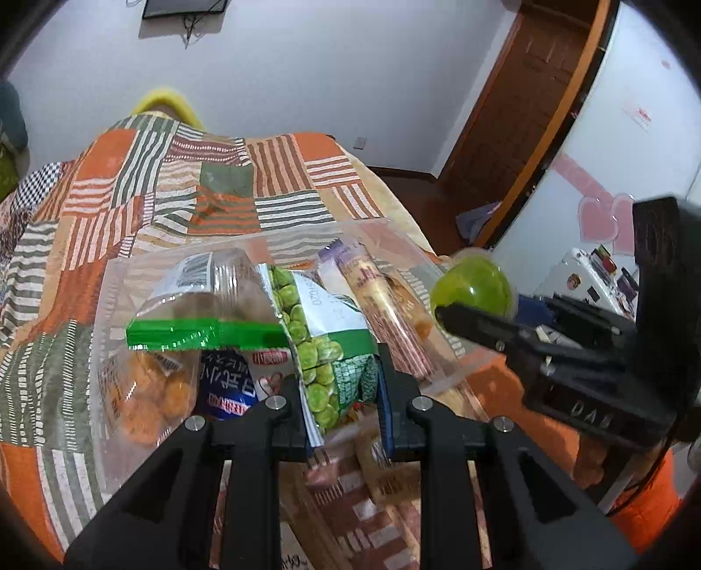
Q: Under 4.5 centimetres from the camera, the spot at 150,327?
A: No
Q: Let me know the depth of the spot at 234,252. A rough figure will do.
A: I'd estimate 12 centimetres.
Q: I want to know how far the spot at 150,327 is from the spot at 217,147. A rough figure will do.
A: About 64 centimetres, straight-line.
